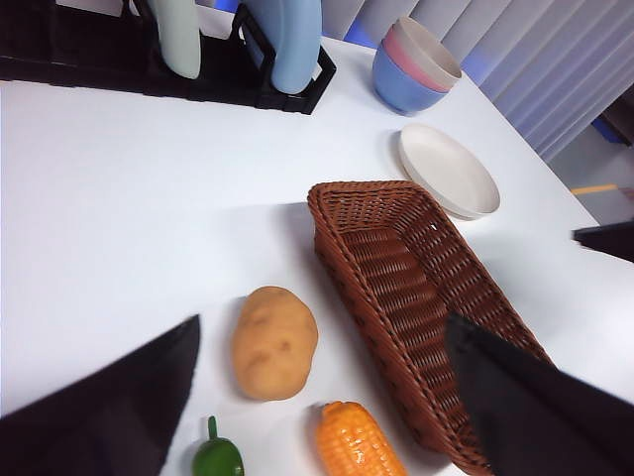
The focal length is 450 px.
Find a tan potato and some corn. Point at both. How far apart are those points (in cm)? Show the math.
Tan potato: at (273, 344), depth ≈ 31.8 cm
Corn: at (353, 446), depth ≈ 31.8 cm
Difference across the image ≈ 9.1 cm
Depth difference = 31.8 - 31.8 = 0.0 cm
Distance = √(difference across the image² + depth difference²) = √(9.1² + 0.0²) = 9.1 cm
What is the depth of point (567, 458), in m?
0.08
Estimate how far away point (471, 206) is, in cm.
72.1
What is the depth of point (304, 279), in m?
0.46
